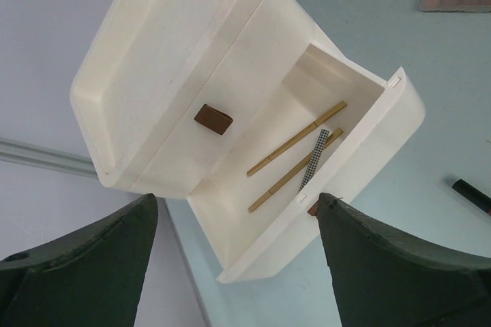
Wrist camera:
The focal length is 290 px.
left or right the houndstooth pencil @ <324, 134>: Right.
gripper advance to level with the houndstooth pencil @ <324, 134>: 0.157 m.
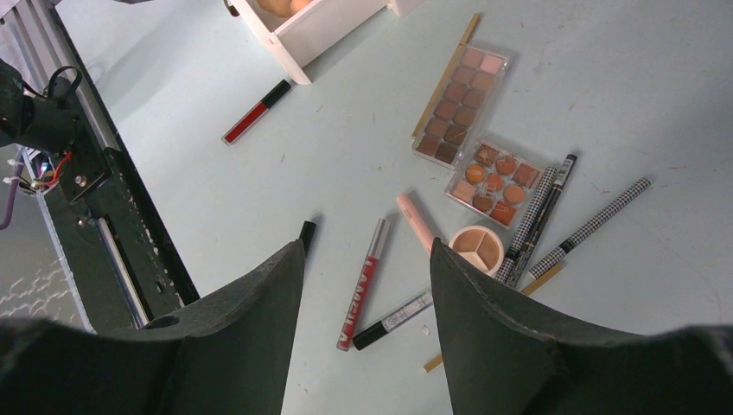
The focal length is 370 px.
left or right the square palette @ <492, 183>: Right.
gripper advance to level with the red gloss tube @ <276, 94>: 0.297 m.
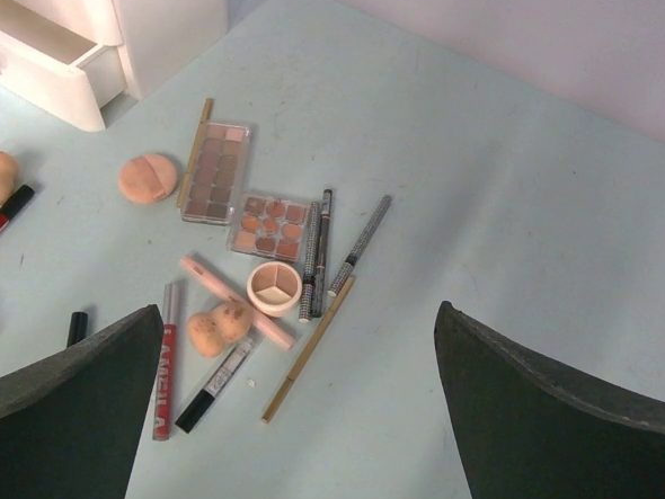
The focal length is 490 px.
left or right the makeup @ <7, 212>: Left.
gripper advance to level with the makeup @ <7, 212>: 0.246 m.
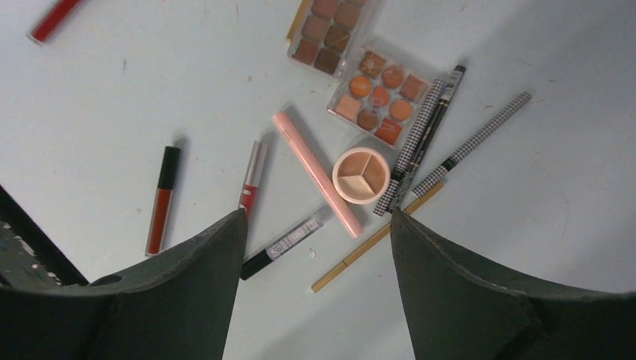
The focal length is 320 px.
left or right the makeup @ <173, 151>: Left.
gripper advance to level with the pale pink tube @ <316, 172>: 0.103 m.
